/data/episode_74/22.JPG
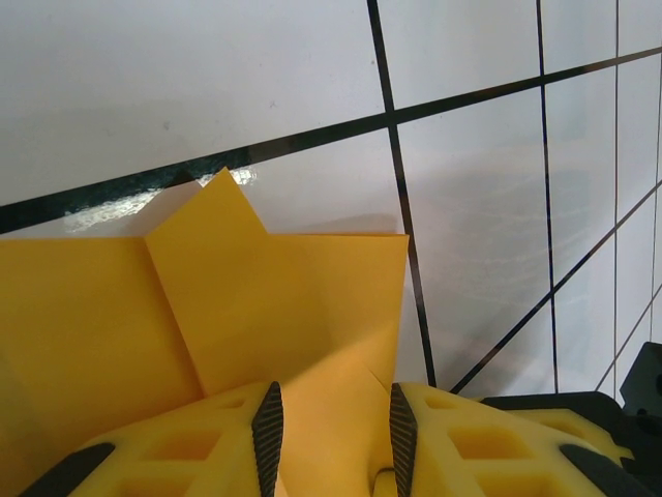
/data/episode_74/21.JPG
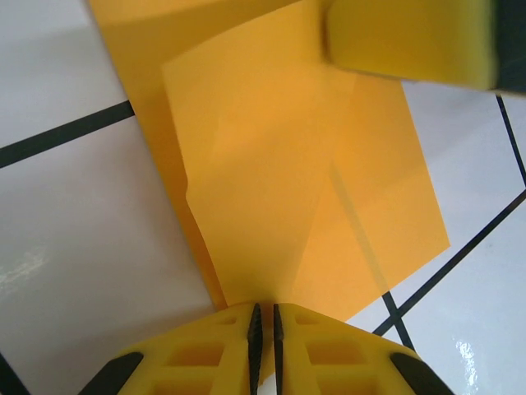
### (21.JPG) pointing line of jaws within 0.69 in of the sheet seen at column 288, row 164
No

